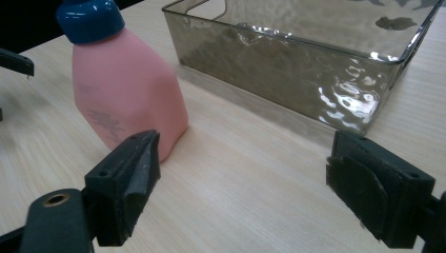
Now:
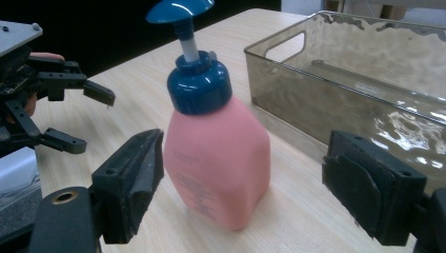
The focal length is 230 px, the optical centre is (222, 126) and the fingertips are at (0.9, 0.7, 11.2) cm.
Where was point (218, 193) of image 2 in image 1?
[124, 119]
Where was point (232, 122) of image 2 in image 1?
[127, 51]
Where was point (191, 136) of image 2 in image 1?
[88, 65]
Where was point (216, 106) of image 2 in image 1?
[106, 35]
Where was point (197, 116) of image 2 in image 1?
[89, 45]
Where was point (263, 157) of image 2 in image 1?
[170, 91]
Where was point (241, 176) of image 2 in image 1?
[143, 102]
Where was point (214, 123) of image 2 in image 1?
[107, 51]
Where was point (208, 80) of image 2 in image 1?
[95, 8]
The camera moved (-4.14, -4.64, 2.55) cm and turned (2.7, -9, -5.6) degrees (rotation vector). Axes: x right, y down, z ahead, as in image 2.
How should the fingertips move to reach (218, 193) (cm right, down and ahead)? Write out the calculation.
Match in image 1: (124, 119)
Lens distortion: small
With the camera's turn undone = (124, 119) rotated by (-2.7, 9, 5.6) degrees = (165, 123)
Shift in y = 123 - 193 = -70 px
Pixels from centre = 123 - 126 = -3 px
Depth = (focal length * move down - pixels from centre * move ahead) / shift = (230 * (-4.64) - (-3) * 2.55) / (-70) = (-1067.2 - (-7.65)) / (-70) = -1059.55 / (-70) = 15.1 cm
Right of the camera = (x - centre x) * depth / focal length = (218 - 222) * 15.1 / 230 = -0.3 cm
Down from the camera = (y - centre y) * depth / focal length = (193 - 126) * 15.1 / 230 = 4.4 cm
From the fingertips = (right, down, depth) - fingertips = (-0.3, 4.4, 15.1) - (0.9, 0.7, 11.2) = (-1.2, 3.7, 3.9) cm
Between the fingers? no
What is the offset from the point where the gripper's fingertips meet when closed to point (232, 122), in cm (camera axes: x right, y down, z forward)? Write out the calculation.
Match in image 1: (127, 51)
Lens distortion: small
With the camera's turn undone = (127, 51) rotated by (-2.7, 9, 5.6) degrees = (175, 59)
Shift in y = 59 - 122 = -63 px
Pixels from centre = 59 - 126 = -67 px
Depth = (focal length * move down - pixels from centre * move ahead) / shift = (230 * (-4.64) - (-67) * 2.55) / (-63) = (-1067.2 - (-170.85)) / (-63) = -896.35 / (-63) = 14.2 cm
Right of the camera = (x - centre x) * depth / focal length = (232 - 222) * 14.2 / 230 = 0.6 cm
Down from the camera = (y - centre y) * depth / focal length = (122 - 126) * 14.2 / 230 = -0.2 cm
From the fingertips = (right, down, depth) - fingertips = (0.6, -0.2, 14.2) - (0.9, 0.7, 11.2) = (-0.3, -0.9, 3.0) cm
Between the fingers? no
